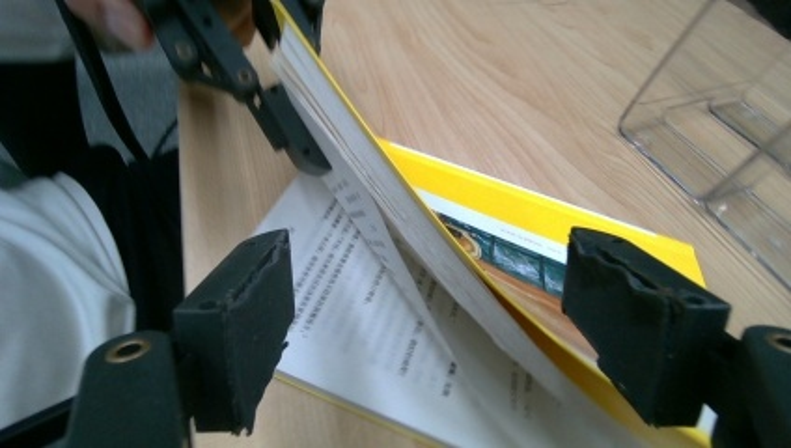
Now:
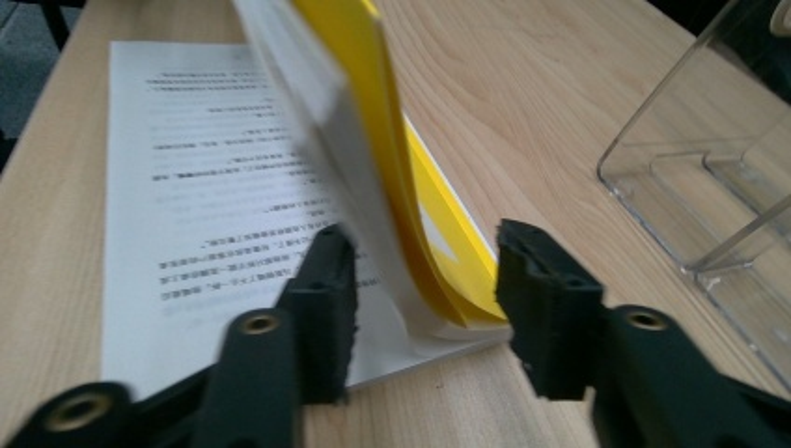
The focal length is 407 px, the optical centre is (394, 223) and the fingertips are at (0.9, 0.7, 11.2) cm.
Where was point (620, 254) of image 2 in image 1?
[644, 195]
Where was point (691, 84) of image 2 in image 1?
[701, 37]
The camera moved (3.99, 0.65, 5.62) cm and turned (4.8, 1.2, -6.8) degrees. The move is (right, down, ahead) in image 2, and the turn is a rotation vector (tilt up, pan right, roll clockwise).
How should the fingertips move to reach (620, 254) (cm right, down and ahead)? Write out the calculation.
In image 1: (644, 195)
Lens distortion: small, but the parallax is too slight for a reliable depth
Estimated depth ≈ 21.0 cm
Right of the camera = (x - centre x) × depth / focal length = (620 - 394) × 21.0 / 407 = 11.7 cm
Down from the camera = (y - centre y) × depth / focal length = (254 - 223) × 21.0 / 407 = 1.6 cm
Offset = (right, down, depth) - fingertips = (11.7, 1.6, 21.0) - (0.9, 0.7, 11.2) = (10.8, 0.9, 9.8) cm
If I closed now, would that point be between the fingertips? no
